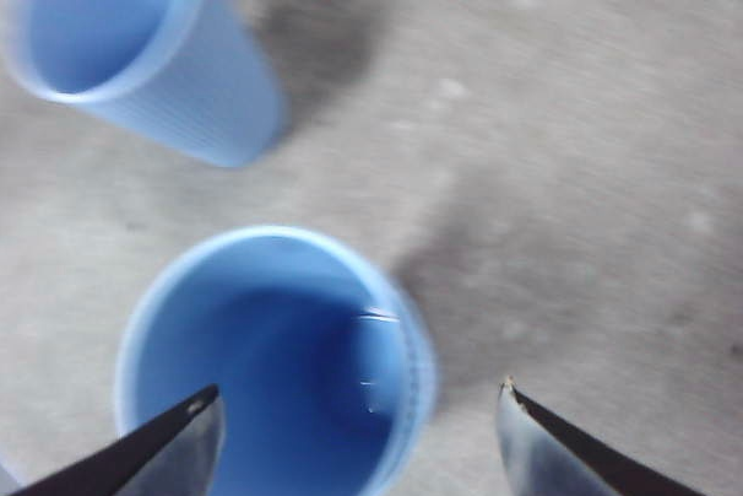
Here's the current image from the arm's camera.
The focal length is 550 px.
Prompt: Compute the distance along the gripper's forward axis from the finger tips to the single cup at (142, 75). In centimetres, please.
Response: The single cup at (142, 75) is 9.8 centimetres ahead.

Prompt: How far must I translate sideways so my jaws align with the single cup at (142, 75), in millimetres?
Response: Around 77 millimetres to the left.

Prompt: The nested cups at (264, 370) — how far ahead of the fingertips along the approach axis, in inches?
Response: The nested cups at (264, 370) is 2.6 inches ahead.

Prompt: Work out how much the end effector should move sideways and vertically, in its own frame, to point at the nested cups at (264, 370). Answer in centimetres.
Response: It's 3.6 centimetres to the left and 2.9 centimetres down in the gripper's frame.

